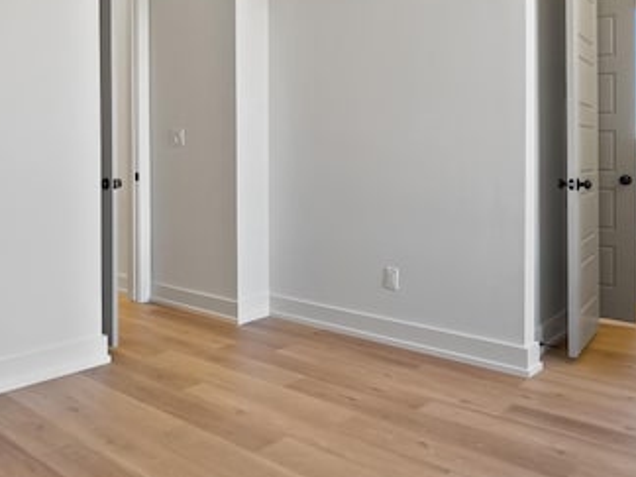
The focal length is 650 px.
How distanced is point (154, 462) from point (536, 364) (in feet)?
6.23

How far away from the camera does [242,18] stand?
3.80m

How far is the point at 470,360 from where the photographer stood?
333 cm

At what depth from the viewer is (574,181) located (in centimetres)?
333

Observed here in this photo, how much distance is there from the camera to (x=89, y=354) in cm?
309

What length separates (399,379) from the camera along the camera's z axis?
3.08m

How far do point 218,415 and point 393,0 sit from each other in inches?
88.9

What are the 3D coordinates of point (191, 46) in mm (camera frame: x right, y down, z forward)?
(-822, -1244, 4032)

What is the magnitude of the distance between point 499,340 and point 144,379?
1.68 m

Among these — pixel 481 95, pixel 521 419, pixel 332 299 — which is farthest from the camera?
pixel 332 299

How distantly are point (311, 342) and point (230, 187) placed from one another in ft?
3.42

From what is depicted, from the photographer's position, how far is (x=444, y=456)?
2340mm

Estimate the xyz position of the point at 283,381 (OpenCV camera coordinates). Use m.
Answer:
(-0.17, 0.64, 3.01)

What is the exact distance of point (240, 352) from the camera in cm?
341

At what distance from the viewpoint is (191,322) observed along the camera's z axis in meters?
3.95

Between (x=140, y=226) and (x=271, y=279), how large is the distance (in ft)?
3.28

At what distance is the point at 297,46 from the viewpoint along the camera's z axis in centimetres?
387

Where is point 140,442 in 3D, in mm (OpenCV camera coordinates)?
(-639, 721, 2340)

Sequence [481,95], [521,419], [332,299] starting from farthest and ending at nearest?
[332,299] → [481,95] → [521,419]

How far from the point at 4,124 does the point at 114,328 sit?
1192 mm

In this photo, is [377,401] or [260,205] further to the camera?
[260,205]

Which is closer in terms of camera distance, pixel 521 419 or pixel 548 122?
pixel 521 419

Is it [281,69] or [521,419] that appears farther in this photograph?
[281,69]
